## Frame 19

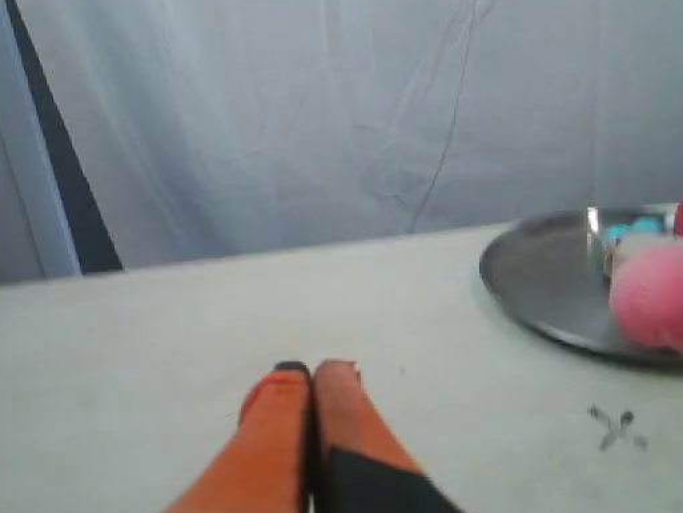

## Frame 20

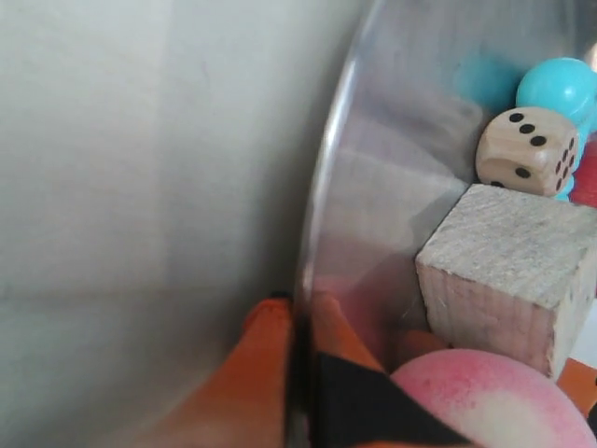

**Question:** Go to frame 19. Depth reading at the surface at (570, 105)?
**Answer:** About 0.81 meters.

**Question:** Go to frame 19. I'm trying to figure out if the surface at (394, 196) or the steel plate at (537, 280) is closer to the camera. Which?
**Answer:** The steel plate at (537, 280).

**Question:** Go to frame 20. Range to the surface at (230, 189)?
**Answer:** About 0.12 meters.

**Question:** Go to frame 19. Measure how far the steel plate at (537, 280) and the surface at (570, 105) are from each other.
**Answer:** About 0.31 meters.

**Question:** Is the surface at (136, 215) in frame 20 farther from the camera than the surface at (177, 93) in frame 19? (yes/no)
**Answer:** No.

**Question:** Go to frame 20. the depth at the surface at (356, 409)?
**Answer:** About 0.07 meters.

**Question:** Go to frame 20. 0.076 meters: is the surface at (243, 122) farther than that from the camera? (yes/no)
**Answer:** Yes.

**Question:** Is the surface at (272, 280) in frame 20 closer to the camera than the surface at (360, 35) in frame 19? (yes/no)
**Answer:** Yes.

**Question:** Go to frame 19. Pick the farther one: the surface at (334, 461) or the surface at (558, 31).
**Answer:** The surface at (558, 31).

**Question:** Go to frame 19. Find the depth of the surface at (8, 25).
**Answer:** About 0.77 meters.

